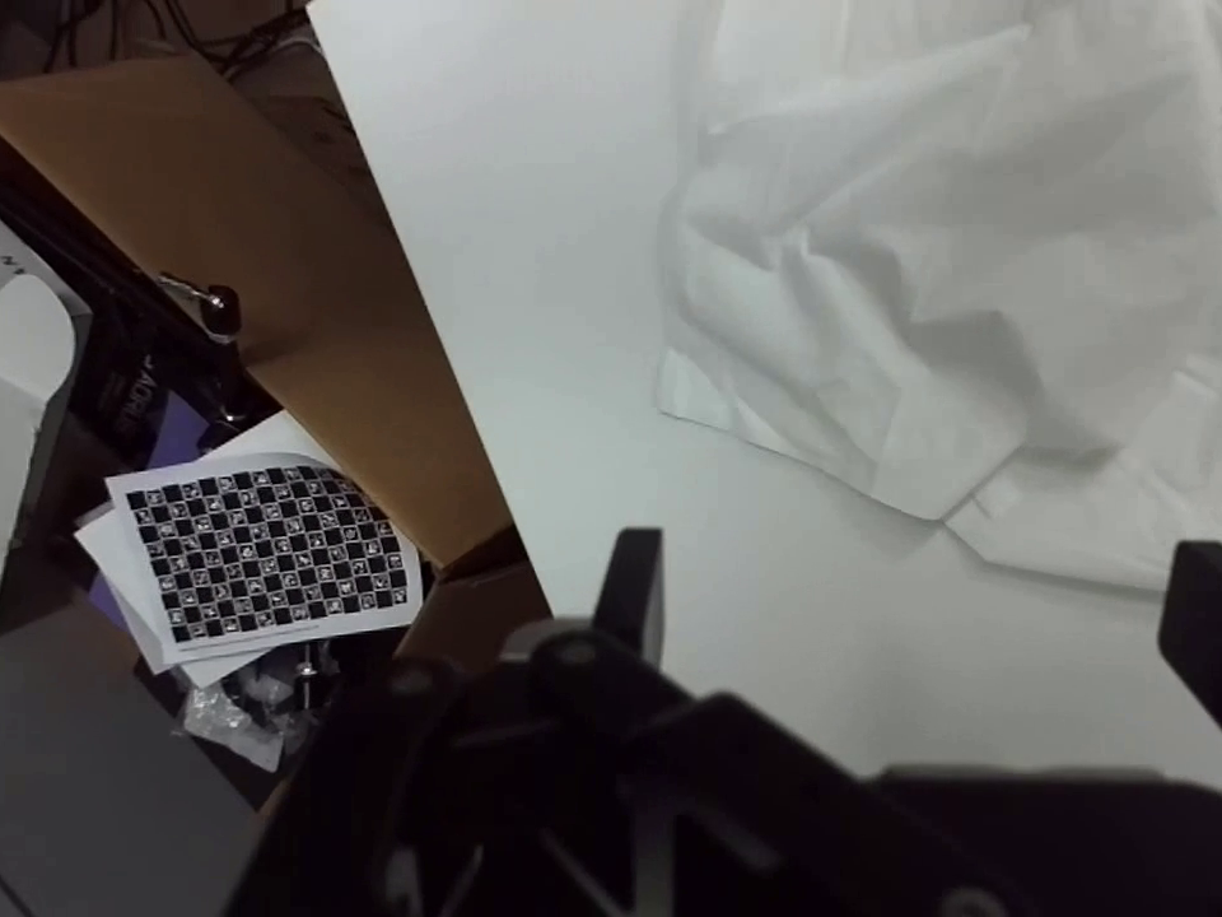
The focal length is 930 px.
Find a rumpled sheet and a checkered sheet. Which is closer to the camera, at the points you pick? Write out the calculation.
Rumpled sheet: at (1068, 254), depth ≈ 32.3 cm
Checkered sheet: at (269, 549), depth ≈ 98.5 cm
Depths: 32.3 < 98.5
Answer: rumpled sheet
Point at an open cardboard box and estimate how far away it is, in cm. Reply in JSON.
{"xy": [307, 293], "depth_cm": 101.4}
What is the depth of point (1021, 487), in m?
0.36
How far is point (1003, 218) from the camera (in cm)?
33.1
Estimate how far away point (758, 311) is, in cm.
39.4
